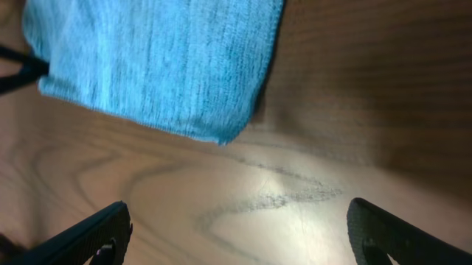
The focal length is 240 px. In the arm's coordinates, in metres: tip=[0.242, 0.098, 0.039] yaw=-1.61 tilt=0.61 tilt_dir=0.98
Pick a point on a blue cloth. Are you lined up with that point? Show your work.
Blue cloth: at (158, 61)
Going straight down, the gripper lands at: (281, 181)
Gap right in the image ≈ -0.093 m
Gap up in the image ≈ 0.075 m
Image right, in the arm's axes = (cos(yaw), sin(yaw)) = (cos(-1.61), sin(-1.61)) = (-0.039, -0.999)
Image up, in the arm's axes = (-sin(yaw), cos(yaw)) = (0.999, -0.039)
Move = gap right * image right + gap up * image up = -0.093 * (-0.039, -0.999) + 0.075 * (0.999, -0.039) = (0.079, 0.090) m
Goal = tip + move = (0.242, 0.098) + (0.079, 0.090) = (0.321, 0.188) m
Length of the move = sqrt(0.079^2 + 0.090^2) = 0.120 m
Lined up (within 0.02 m)? 0.120 >= 0.02, so no
